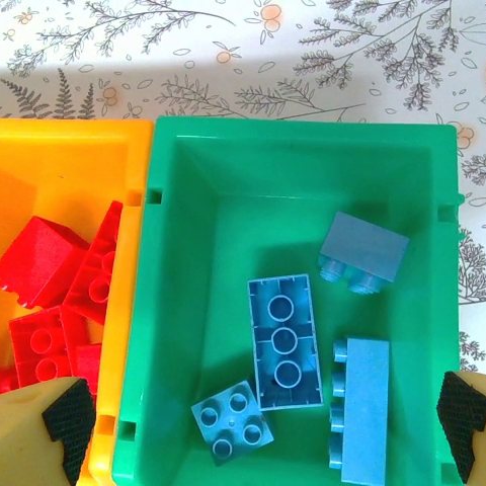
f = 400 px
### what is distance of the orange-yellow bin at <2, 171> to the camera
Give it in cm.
about 22 cm

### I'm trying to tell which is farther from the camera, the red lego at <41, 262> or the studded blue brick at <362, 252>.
the red lego

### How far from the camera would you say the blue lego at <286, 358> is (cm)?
about 19 cm

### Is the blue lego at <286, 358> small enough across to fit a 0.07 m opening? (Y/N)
Y

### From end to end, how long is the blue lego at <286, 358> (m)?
about 0.06 m

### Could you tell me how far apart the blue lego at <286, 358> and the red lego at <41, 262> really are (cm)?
about 14 cm

